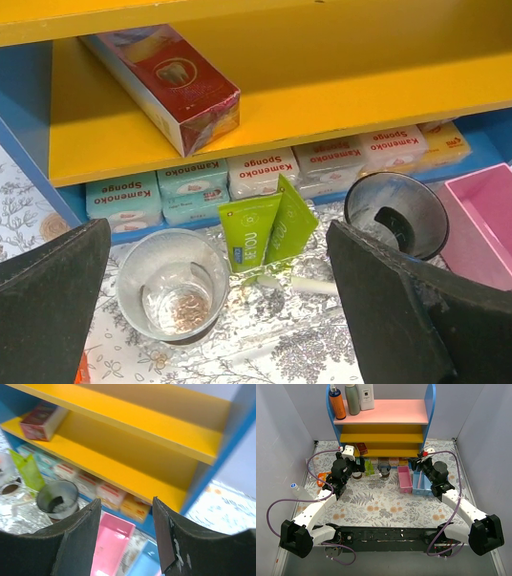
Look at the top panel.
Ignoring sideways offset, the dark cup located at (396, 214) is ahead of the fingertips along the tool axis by 12.0 centimeters.
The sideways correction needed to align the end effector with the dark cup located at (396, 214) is 16.3 centimeters to the right.
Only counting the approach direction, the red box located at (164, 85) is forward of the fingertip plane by 15.2 centimeters.
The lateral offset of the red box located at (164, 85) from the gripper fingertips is 4.3 centimeters to the left.
